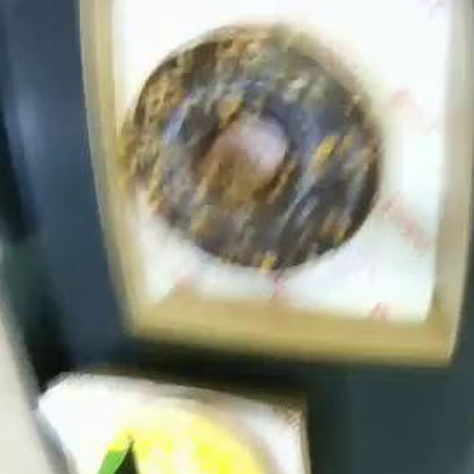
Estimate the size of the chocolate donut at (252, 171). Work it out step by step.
Physical size ≈ 9.2 cm
Edge pixels: (152, 74), (364, 223)
Apparent size = √((364 − 152)² + (223 − 74)²) = 259 px
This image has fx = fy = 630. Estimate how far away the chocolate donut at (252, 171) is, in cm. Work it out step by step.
Depth = focal length × physical size ÷ apparent size = 630 × 9.2 ÷ 259 = 22.4 cm
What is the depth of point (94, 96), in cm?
25.7
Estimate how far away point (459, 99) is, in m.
0.210
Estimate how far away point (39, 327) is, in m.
0.310
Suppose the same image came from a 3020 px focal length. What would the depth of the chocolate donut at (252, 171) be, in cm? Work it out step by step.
Depth = focal length × physical size ÷ apparent size = 3020 × 9.2 ÷ 259 = 107.3 cm
